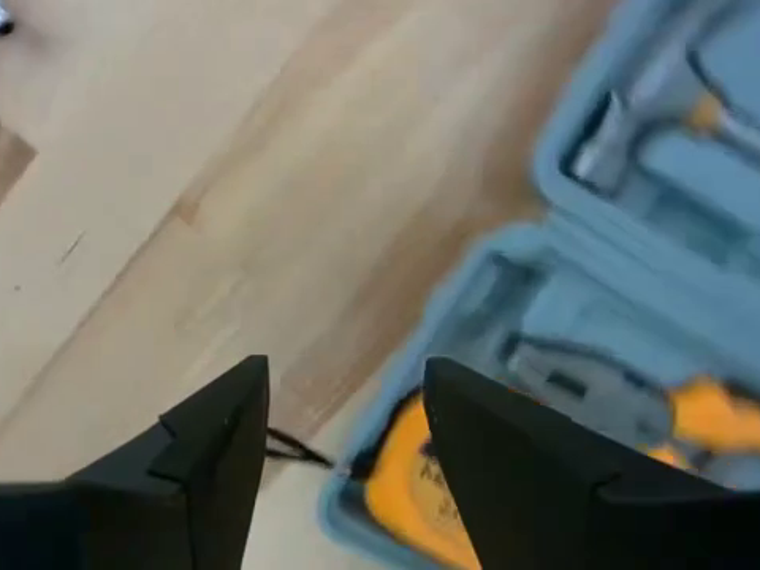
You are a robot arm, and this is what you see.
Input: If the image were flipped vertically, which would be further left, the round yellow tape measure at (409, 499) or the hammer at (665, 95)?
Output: The round yellow tape measure.
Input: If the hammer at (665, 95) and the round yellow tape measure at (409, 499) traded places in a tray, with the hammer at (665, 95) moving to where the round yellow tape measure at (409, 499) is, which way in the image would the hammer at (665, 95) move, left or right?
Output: Left.
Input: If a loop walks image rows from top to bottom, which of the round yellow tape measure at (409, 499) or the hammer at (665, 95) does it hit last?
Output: The round yellow tape measure.
